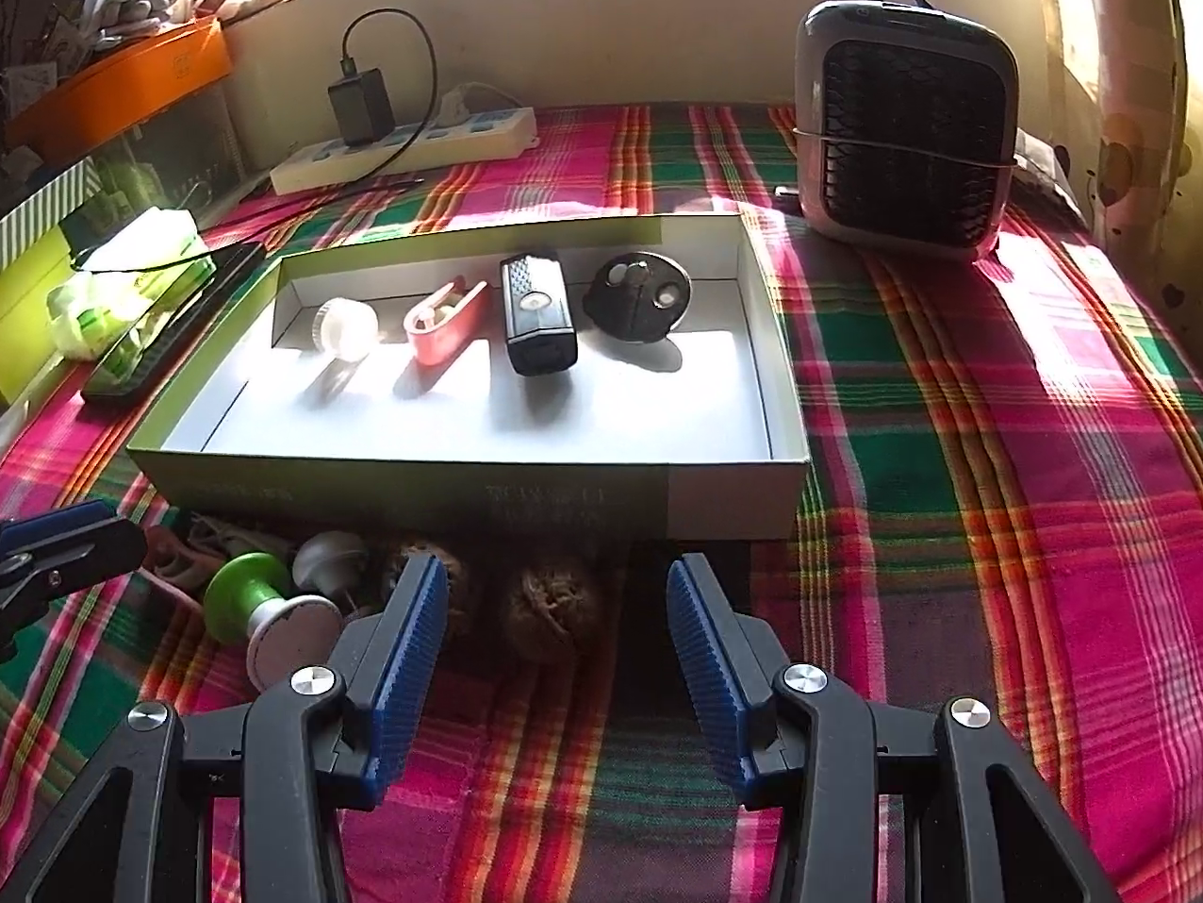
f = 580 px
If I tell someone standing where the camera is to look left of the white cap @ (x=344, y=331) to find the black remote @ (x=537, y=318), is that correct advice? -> No.
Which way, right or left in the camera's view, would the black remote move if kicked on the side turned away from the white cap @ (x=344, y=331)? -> Left.
